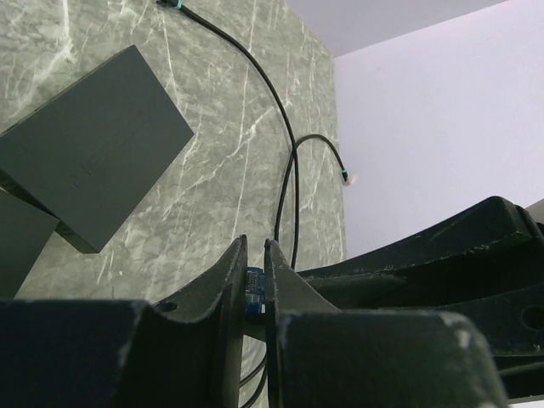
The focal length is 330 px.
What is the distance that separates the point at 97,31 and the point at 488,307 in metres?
0.35

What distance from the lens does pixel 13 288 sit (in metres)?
0.20

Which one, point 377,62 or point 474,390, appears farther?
point 377,62

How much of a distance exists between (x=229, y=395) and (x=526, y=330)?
9.9 centimetres

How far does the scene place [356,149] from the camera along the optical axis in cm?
81.2

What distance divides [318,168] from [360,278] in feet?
1.82

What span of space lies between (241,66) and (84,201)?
0.32 metres

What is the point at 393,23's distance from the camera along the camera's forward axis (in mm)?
718

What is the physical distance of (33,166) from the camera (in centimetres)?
21.9

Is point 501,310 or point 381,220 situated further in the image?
point 381,220

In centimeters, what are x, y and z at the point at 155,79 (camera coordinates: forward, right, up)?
(31.3, -10.9, 12.0)

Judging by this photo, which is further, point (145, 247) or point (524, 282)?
point (145, 247)

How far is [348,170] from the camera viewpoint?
822 mm

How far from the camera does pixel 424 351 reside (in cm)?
3.1

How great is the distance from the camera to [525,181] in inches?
24.95

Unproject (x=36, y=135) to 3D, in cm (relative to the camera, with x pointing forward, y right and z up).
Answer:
(22.3, -15.8, 4.8)

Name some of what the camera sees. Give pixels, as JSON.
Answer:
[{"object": "blue plug", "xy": [253, 293]}, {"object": "black cable", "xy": [297, 144]}]

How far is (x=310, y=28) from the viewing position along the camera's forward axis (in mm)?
711
